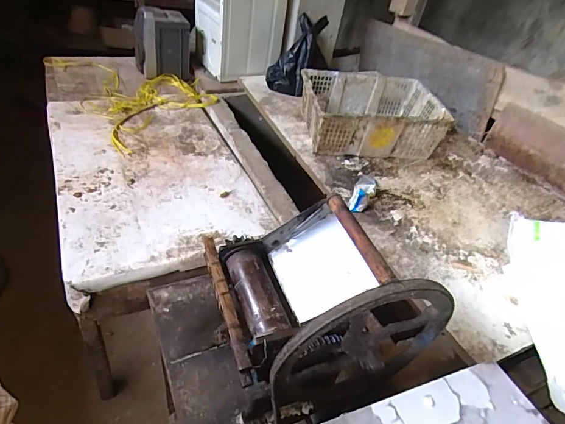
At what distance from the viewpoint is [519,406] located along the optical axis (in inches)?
18.59

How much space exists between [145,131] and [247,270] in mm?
918

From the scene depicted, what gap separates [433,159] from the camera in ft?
4.42

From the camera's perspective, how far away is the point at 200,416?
60.5 cm

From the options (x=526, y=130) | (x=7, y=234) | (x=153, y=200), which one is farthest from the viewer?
(x=7, y=234)

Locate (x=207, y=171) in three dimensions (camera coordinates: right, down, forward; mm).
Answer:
(-244, -130, 1168)

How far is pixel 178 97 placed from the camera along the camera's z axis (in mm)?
1525

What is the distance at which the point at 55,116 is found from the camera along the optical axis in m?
1.25

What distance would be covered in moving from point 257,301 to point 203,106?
115.3 cm

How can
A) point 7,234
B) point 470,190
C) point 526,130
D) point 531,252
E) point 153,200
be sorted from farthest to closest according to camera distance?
1. point 7,234
2. point 526,130
3. point 470,190
4. point 153,200
5. point 531,252

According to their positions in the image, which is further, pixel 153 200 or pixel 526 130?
pixel 526 130

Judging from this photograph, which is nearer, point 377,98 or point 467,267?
point 467,267

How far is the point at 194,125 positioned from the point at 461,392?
118.7 centimetres

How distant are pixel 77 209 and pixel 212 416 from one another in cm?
64.4

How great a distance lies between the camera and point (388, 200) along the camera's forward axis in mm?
1132

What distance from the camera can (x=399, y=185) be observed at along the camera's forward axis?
3.957ft

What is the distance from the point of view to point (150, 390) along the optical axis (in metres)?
1.19

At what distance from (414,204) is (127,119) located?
3.351ft

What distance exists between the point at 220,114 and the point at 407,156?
724mm

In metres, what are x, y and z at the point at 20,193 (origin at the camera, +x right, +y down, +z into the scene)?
(-1.251, -0.089, 1.687)

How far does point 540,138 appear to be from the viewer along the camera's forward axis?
1338 mm

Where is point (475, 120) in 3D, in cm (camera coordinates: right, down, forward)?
(78.6, -37.6, 154.7)

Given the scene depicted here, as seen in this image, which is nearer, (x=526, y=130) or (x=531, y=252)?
(x=531, y=252)
